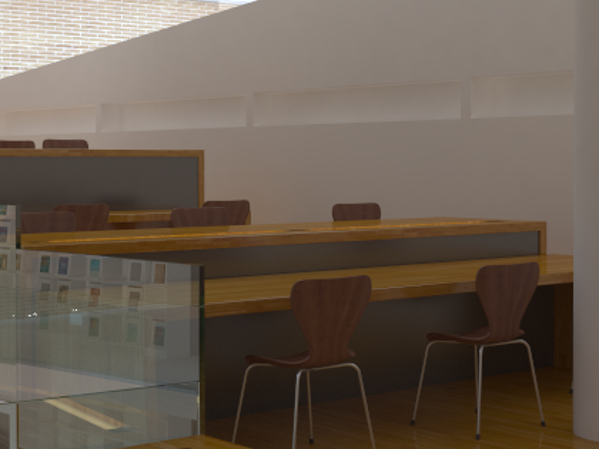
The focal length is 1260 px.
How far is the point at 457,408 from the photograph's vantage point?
226 inches

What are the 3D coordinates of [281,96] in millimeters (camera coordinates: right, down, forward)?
(-140, -993, 9754)

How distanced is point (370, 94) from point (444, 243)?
9.15ft

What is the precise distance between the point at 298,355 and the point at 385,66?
4099mm

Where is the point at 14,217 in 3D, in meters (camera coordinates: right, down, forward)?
(-1.10, -0.03, 4.84)

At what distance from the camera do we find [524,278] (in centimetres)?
525

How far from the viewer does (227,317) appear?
547cm

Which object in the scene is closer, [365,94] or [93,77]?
[365,94]

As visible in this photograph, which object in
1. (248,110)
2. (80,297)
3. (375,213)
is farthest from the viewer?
(248,110)

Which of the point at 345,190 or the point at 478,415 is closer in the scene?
the point at 478,415

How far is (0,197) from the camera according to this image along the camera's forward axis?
789cm

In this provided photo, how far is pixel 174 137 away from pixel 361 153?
7.36ft

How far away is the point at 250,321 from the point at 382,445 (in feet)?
2.96

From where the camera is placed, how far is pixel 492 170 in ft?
25.9

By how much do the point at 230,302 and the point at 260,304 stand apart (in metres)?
0.14

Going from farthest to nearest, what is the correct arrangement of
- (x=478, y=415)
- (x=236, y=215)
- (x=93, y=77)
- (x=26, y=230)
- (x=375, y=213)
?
(x=93, y=77) > (x=236, y=215) > (x=375, y=213) > (x=26, y=230) > (x=478, y=415)

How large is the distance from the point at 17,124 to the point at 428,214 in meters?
6.06

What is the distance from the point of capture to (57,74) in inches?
468

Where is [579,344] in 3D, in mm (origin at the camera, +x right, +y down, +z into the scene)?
(1122, 479, 5150)

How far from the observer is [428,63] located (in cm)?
828

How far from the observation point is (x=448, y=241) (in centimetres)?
645

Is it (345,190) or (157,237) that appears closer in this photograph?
(157,237)

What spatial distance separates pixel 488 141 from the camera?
7.92 meters
